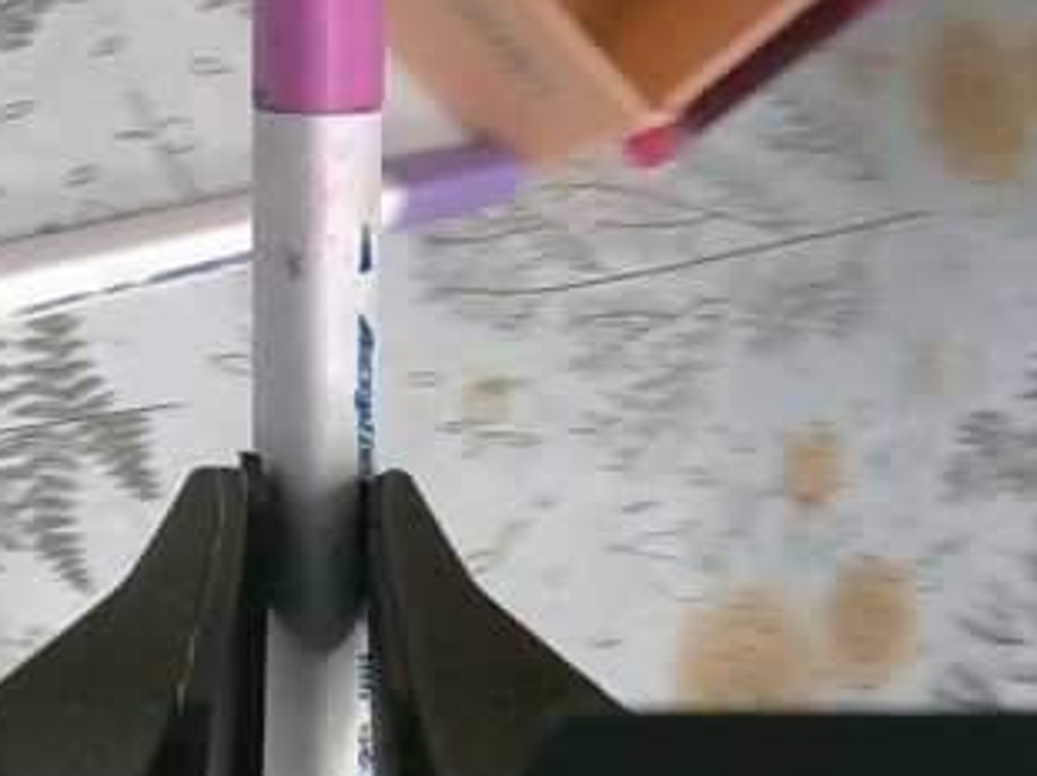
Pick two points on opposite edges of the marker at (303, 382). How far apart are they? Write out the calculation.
Real size ≈ 1.2 cm
Opposite edges: (252, 382), (372, 382)
Apparent size = 372 - 252 = 120 px
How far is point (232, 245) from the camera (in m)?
0.252
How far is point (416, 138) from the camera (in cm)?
28.2
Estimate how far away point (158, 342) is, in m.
0.249
